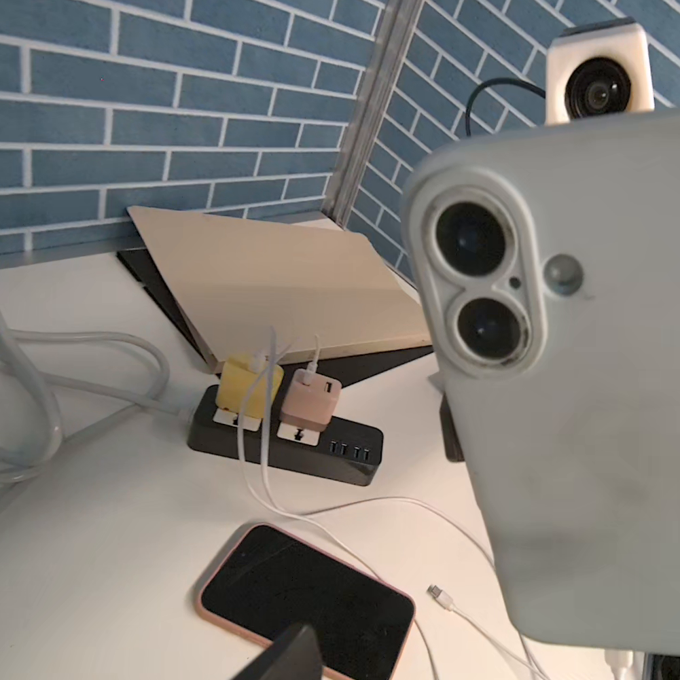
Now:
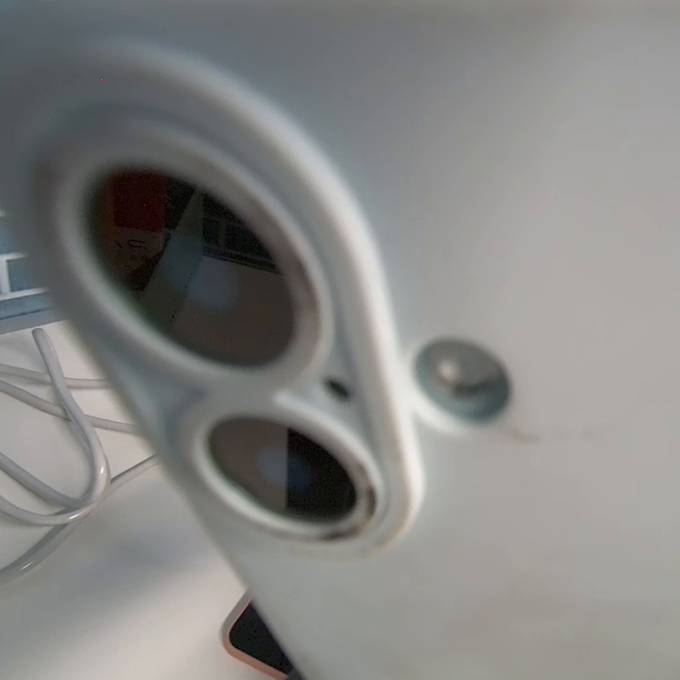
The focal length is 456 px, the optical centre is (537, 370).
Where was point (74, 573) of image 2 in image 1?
[27, 535]
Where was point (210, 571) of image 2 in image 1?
[178, 534]
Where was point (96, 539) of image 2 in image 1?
[50, 499]
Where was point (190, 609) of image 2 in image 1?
[158, 572]
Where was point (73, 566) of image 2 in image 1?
[25, 528]
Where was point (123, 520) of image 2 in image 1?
[81, 481]
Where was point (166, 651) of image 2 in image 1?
[133, 614]
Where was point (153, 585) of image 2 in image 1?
[116, 547]
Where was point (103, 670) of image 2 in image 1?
[64, 634]
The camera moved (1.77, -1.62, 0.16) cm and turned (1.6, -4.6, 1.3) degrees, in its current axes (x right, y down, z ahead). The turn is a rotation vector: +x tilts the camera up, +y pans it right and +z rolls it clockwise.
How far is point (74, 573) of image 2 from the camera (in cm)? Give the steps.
Same point in image 1: (27, 535)
Lens distortion: small, but non-square pixels can throw off triangulation
Depth by eye ≈ 31.5 cm
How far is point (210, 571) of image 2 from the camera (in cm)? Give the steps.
Same point in image 1: (178, 534)
Lens distortion: small, but non-square pixels can throw off triangulation
Depth by eye ≈ 35.4 cm
